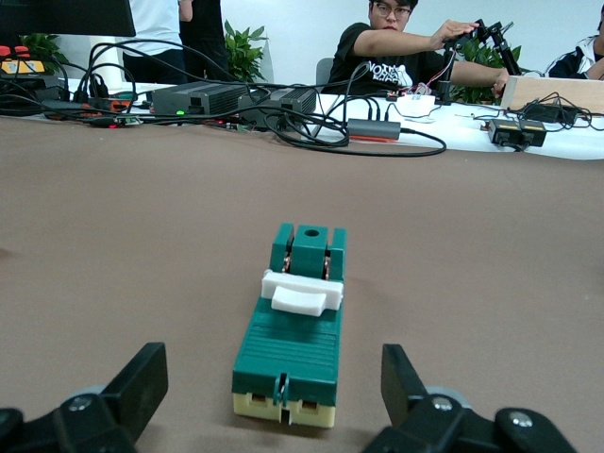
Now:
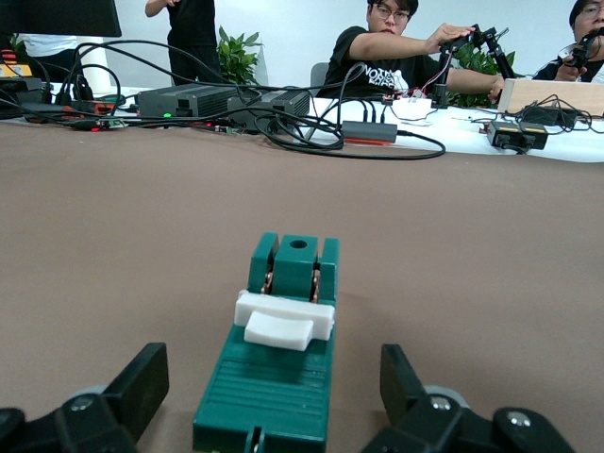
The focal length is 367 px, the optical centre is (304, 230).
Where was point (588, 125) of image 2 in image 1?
[588, 123]
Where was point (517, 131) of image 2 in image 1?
[516, 129]
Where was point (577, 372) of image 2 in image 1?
[548, 343]
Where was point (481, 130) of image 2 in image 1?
[483, 127]
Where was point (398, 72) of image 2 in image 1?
[402, 67]
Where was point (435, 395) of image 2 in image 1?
on the gripper
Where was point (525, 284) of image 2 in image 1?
[511, 271]
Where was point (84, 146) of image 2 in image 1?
[104, 143]
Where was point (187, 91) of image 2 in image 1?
[198, 89]
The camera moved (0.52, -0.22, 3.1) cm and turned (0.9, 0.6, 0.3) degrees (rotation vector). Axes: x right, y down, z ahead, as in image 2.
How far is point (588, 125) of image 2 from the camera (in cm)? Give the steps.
In image 1: (588, 123)
Lens distortion: small
With the camera's turn undone = (588, 123) rotated by (-0.9, -0.6, -0.3) degrees = (580, 129)
Parallax in x = 580 - 588 = -8 px, too small to triangulate
Depth ~ 88.7 cm
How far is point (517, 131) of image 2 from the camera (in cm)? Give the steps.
In image 1: (516, 129)
Lens distortion: small
With the camera's turn undone = (516, 129) rotated by (-0.9, -0.6, -0.3) degrees = (510, 135)
Parallax in x = 510 - 517 = -7 px, too small to triangulate
Depth ~ 64.6 cm
